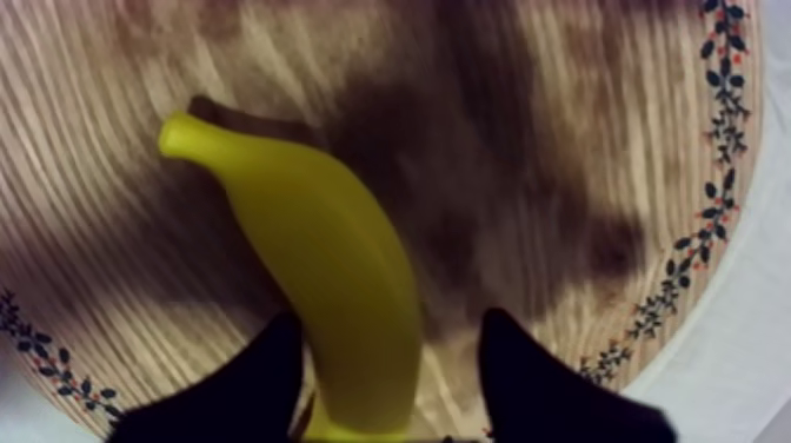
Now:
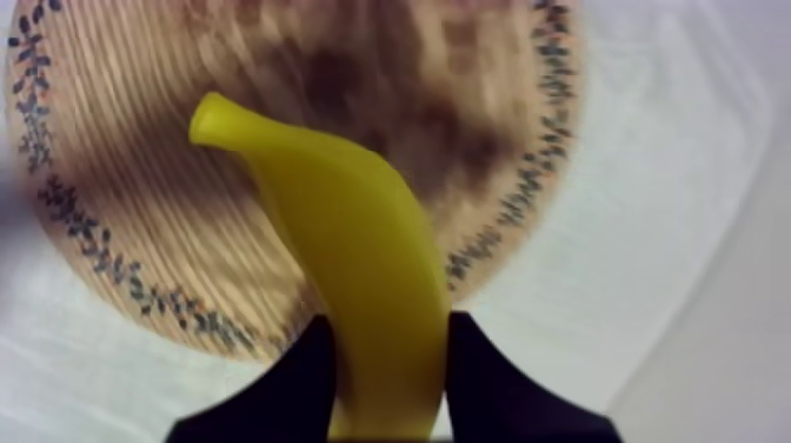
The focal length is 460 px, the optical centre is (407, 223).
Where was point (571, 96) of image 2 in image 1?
[744, 148]
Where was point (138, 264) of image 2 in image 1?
[111, 390]
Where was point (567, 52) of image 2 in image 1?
[743, 81]
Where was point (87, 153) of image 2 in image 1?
[19, 248]
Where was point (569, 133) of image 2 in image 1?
[734, 204]
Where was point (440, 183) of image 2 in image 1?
[554, 284]
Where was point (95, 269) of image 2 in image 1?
[60, 391]
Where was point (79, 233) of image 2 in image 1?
[31, 349]
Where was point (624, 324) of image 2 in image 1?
[743, 413]
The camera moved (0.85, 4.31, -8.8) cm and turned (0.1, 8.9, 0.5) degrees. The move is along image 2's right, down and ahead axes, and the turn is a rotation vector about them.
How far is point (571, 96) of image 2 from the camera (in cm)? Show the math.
Match in image 1: (744, 148)
Lens distortion: too large to triangulate
Estimated depth ≈ 23.8 cm
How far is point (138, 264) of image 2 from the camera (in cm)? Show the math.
Match in image 1: (111, 390)
Lens distortion: too large to triangulate
Estimated depth ≈ 20.7 cm
